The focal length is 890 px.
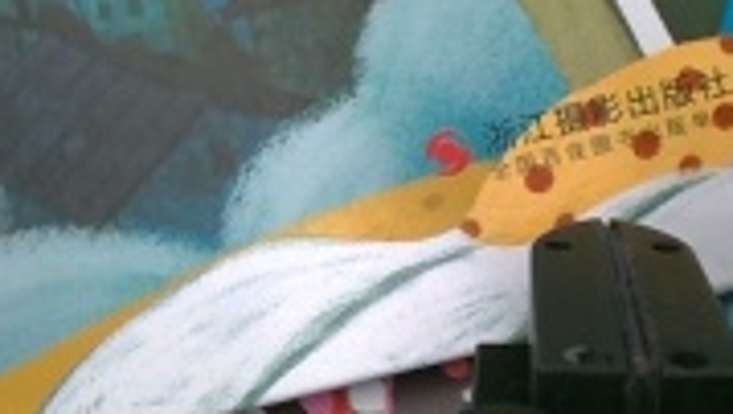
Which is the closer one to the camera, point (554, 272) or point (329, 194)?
point (554, 272)

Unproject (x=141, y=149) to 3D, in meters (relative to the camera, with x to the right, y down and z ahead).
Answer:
(-0.038, -0.010, 0.163)

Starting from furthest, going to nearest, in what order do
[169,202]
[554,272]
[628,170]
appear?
[169,202] > [628,170] > [554,272]

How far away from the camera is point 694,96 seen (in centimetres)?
14.1

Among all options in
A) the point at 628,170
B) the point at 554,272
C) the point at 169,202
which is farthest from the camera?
the point at 169,202

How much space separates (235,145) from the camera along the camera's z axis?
0.525 feet

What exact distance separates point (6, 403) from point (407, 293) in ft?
0.224

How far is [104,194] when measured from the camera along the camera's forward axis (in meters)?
0.162

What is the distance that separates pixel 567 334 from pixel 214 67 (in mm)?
105

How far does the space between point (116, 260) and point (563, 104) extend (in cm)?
8.0

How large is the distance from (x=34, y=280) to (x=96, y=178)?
20 mm

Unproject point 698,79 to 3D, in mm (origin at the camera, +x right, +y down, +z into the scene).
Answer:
(55, -21, 142)

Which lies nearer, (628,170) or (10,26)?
(628,170)

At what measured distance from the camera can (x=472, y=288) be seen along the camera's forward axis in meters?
0.135

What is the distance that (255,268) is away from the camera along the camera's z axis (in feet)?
0.502

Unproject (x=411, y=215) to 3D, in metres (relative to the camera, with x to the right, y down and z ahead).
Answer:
(0.008, 0.001, 0.150)

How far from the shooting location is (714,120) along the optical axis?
139mm

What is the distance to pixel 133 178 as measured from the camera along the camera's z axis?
162mm

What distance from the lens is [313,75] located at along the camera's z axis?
0.527 feet

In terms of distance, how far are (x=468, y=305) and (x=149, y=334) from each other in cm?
5.5

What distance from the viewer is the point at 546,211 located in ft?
0.470

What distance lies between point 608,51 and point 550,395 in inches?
3.55
